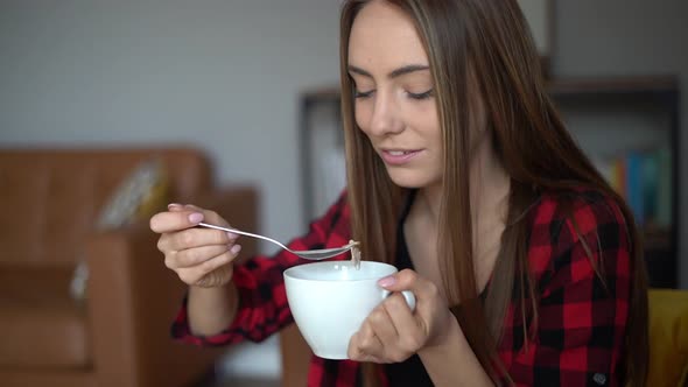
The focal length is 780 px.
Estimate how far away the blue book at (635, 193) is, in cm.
235.7
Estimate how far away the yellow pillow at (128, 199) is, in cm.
244.5
